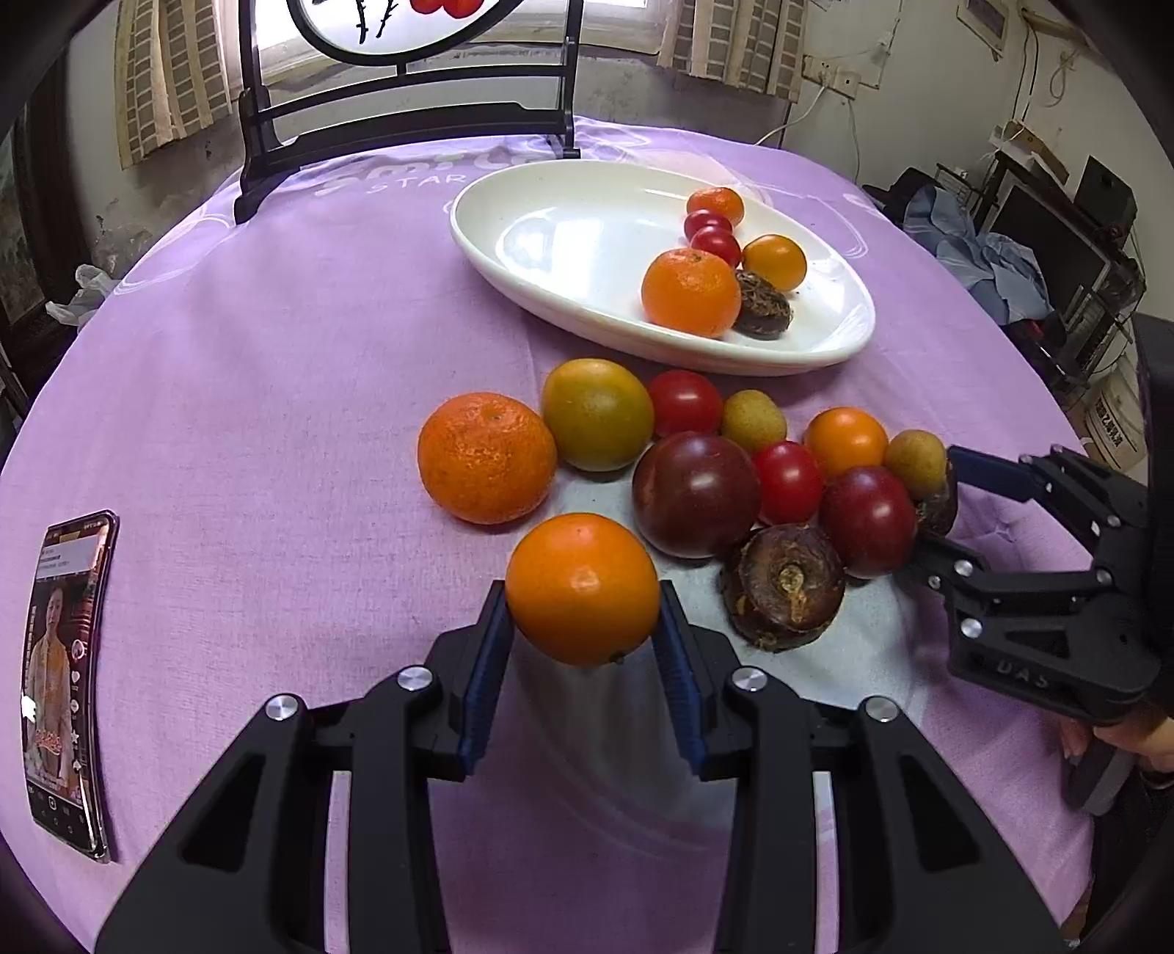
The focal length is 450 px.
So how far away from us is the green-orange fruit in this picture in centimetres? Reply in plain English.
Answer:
In camera coordinates, the green-orange fruit has a depth of 14.2 cm.
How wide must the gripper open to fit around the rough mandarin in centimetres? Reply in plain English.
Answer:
The real width of the rough mandarin is roughly 4.3 cm.
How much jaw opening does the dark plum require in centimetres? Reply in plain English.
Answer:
The dark plum measures 3.9 cm across.
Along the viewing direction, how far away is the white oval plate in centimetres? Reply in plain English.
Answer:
Relative to the camera, the white oval plate sits at a depth of 16.0 cm.
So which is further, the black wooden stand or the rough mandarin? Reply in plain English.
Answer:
From the camera's viewpoint, the farther of the black wooden stand and the rough mandarin is the black wooden stand.
